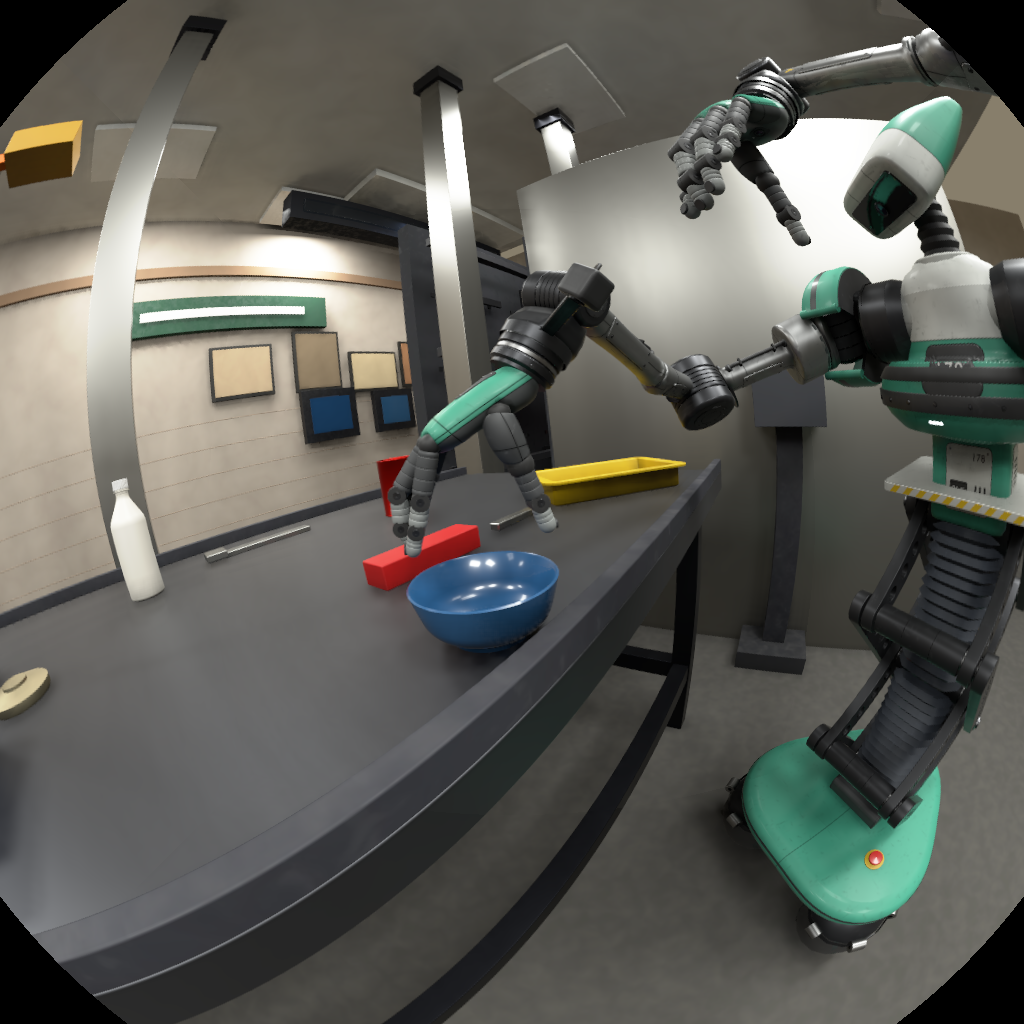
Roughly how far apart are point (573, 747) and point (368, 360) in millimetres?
3876

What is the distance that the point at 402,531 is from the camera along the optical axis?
1.040ft

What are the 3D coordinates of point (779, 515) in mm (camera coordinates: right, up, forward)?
(982, -13, 1182)

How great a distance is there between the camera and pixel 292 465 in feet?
10.288

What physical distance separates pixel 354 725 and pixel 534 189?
2.182 meters

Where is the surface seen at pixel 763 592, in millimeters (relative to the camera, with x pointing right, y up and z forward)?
(1070, -343, 1378)

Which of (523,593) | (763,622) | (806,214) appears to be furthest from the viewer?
(763,622)

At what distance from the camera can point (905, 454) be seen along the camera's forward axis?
0.890 meters

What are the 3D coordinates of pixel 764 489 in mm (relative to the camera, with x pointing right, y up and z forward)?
(995, 89, 1295)

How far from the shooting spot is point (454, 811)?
162mm

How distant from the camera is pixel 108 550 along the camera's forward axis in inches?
69.79

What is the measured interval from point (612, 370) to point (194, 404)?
3.148 meters

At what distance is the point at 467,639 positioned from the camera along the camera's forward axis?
0.854 feet

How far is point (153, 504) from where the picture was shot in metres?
2.102

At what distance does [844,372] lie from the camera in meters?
0.399

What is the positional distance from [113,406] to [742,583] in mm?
2380

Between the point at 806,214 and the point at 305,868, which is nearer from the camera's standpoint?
the point at 305,868

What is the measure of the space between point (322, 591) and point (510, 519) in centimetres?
31.7

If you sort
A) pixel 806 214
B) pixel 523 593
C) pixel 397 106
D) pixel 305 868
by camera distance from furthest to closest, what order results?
pixel 397 106
pixel 806 214
pixel 523 593
pixel 305 868

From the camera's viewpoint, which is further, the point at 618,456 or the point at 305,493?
the point at 305,493

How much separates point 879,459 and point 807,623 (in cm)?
74.7

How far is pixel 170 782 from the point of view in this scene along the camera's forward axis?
12.9 cm

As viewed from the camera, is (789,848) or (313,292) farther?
(313,292)
